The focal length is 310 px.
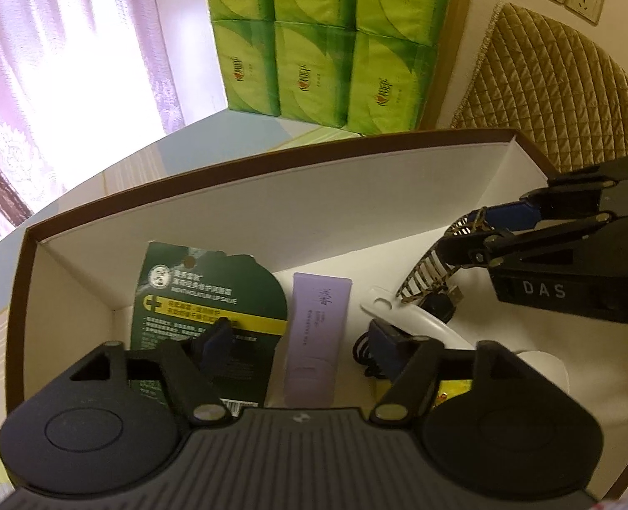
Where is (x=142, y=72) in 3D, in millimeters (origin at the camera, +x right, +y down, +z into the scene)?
(-605, -648, 836)

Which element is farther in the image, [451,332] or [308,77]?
[308,77]

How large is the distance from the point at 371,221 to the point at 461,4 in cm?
65.5

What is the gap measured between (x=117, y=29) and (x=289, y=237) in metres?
1.04

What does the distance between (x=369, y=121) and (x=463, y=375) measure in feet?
0.98

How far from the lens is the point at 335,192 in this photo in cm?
18.0

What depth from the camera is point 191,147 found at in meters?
0.32

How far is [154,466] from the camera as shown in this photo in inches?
1.58

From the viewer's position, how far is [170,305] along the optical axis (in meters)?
0.16

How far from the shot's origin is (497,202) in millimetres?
225

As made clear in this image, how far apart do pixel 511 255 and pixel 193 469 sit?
0.14 metres

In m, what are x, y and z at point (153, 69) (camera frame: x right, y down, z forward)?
(-0.569, -0.664, 0.852)

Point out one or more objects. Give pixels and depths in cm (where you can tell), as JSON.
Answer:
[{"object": "green lip-balm card", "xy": [211, 291], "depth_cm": 16.4}, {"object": "black cable", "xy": [363, 353]}, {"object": "brown-rimmed white box", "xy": [265, 191], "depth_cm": 16.1}, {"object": "purple tube", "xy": [317, 328], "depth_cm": 18.3}]

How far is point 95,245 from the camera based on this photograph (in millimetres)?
147

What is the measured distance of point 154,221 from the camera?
150 millimetres

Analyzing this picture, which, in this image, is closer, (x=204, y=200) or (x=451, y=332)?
(x=204, y=200)

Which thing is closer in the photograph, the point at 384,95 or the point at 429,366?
the point at 429,366

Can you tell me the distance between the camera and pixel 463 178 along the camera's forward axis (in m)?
0.21
